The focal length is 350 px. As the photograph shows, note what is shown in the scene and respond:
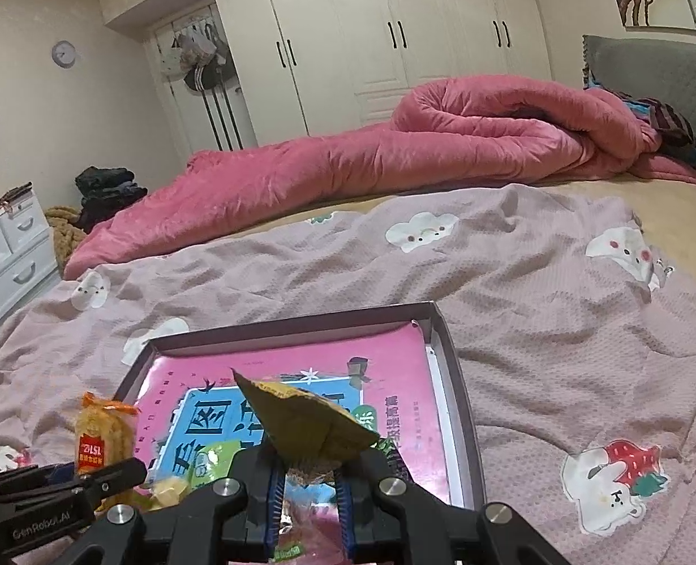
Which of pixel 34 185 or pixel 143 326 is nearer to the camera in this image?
pixel 143 326

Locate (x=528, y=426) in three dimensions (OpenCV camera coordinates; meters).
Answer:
(0.129, 0.094, 0.205)

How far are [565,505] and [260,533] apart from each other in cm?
19.7

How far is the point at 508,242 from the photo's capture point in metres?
0.40

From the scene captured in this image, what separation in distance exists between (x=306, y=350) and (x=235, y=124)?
3214 mm

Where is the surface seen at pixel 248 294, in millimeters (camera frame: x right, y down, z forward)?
(-121, 14, 409)

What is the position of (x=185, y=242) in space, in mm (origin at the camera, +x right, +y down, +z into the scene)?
(-327, -89, 653)

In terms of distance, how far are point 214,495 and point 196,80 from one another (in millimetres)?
3532

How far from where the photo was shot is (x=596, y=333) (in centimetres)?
24.9

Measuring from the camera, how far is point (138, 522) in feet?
0.17

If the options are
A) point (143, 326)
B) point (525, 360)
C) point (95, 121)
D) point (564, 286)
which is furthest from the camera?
point (95, 121)

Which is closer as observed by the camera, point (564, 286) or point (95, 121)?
point (564, 286)

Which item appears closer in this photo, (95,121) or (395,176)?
(395,176)

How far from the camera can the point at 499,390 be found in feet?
0.76

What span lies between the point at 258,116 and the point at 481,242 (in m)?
2.44

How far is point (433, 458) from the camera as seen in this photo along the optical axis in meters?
0.20

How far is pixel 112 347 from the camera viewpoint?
1.199 ft

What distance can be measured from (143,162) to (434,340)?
9.941ft

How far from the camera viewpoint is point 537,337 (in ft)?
0.82

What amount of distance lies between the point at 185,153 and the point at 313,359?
3469 millimetres

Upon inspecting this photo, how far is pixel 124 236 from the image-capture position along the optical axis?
0.65 metres

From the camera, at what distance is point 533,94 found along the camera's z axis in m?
0.68

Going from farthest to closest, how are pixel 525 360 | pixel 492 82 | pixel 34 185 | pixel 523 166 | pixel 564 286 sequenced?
pixel 34 185 → pixel 492 82 → pixel 523 166 → pixel 564 286 → pixel 525 360
